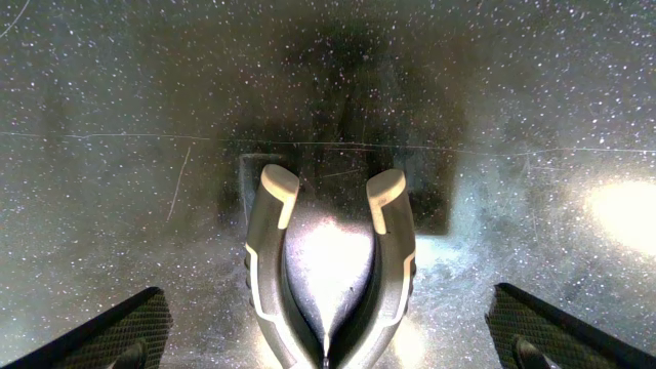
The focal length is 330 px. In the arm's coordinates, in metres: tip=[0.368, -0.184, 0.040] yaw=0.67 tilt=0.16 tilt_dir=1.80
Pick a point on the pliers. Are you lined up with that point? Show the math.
Pliers: pixel (352, 350)
Going straight down, the gripper lands at: (321, 256)
Error right in the image ≈ 0.011 m
Error up in the image ≈ -0.031 m
Image right, in the arm's axes = (cos(yaw), sin(yaw)) = (cos(0.67), sin(0.67)) = (0.784, 0.621)
Image up, in the arm's axes = (-sin(yaw), cos(yaw)) = (-0.621, 0.784)
Move = error right × image right + error up × image up = 0.011 × (0.784, 0.621) + (-0.031) × (-0.621, 0.784) = (0.028, -0.017) m
Target = tip + move = (0.368, -0.184) + (0.028, -0.017) = (0.396, -0.201) m
Length of the move = √(0.028² + (-0.017)²) = 0.033 m
Lined up (within 0.02 m)? 0.033 ≥ 0.02, so no
